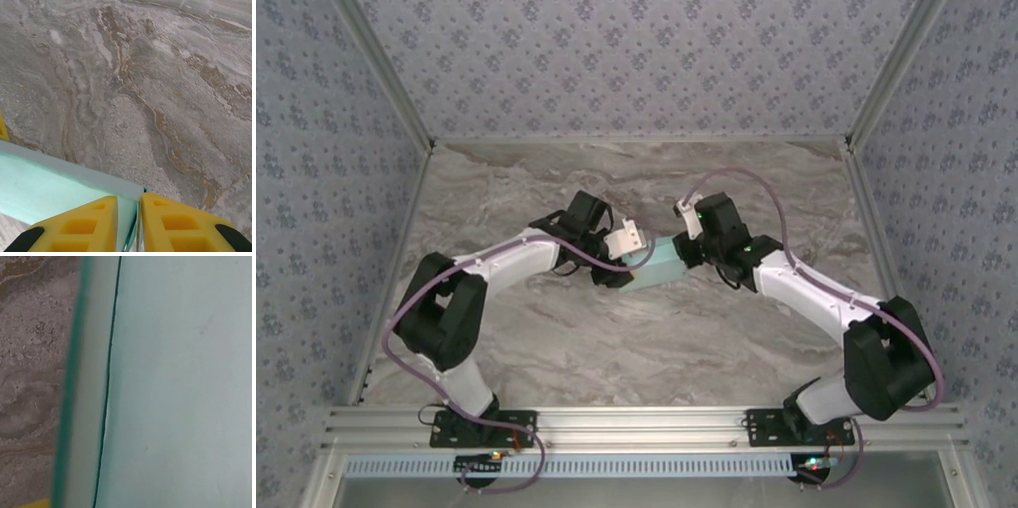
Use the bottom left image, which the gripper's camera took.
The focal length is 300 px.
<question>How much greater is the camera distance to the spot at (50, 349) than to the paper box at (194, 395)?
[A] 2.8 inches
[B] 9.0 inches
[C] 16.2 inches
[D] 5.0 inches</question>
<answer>D</answer>
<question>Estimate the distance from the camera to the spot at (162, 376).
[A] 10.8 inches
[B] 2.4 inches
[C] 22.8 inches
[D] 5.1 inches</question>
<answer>B</answer>
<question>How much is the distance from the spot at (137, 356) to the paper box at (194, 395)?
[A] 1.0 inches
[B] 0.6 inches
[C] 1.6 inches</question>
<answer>B</answer>
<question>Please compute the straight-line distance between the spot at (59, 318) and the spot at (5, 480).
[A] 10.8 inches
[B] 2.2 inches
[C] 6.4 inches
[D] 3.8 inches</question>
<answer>D</answer>
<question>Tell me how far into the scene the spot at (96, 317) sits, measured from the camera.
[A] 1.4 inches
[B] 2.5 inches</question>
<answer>B</answer>
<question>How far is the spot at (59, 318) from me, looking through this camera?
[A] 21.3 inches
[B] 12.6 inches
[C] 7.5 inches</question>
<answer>C</answer>
